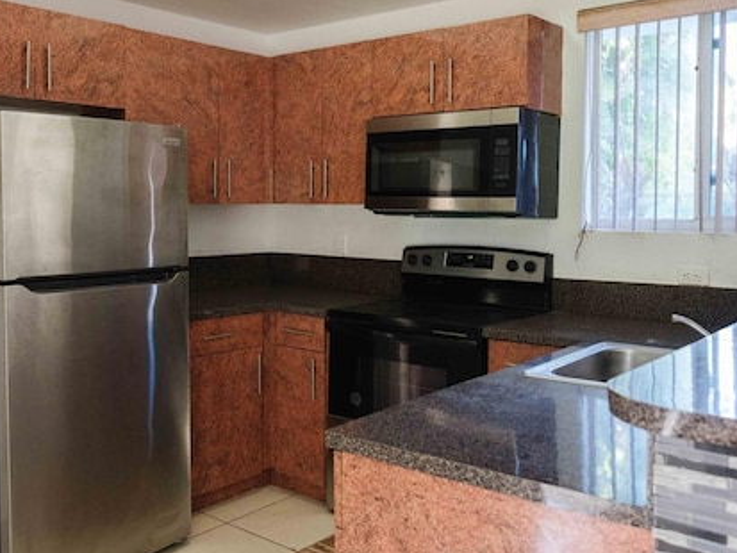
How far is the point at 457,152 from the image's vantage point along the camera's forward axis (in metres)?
3.11

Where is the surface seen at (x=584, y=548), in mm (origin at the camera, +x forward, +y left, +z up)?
(1228, -332, -421)

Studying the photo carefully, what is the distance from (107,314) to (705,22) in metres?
2.45

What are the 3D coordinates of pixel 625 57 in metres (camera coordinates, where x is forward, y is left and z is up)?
(3.08, -1.03, 0.88)

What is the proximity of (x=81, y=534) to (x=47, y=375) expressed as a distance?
1.93ft

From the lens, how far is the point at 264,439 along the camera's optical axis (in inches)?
140

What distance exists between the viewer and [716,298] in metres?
2.93

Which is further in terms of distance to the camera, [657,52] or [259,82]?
[259,82]

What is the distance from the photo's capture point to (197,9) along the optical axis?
3615 mm

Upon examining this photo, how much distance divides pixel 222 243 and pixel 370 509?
2737 millimetres

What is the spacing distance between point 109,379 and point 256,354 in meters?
0.89

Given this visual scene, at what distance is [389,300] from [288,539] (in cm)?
116

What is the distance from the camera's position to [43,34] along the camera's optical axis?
278 centimetres

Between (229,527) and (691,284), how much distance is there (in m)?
2.08

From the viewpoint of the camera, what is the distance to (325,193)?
3640 millimetres

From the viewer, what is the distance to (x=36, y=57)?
2770 mm

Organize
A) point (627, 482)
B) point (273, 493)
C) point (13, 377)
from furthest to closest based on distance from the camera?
point (273, 493) → point (13, 377) → point (627, 482)

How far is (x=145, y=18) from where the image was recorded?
11.6ft

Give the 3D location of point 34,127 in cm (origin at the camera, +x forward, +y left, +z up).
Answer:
(239, 109, 49)

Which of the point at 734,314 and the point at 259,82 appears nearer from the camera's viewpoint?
the point at 734,314

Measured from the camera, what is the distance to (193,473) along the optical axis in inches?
128

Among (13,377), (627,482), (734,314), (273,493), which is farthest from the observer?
(273,493)

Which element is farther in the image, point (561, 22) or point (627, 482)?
point (561, 22)
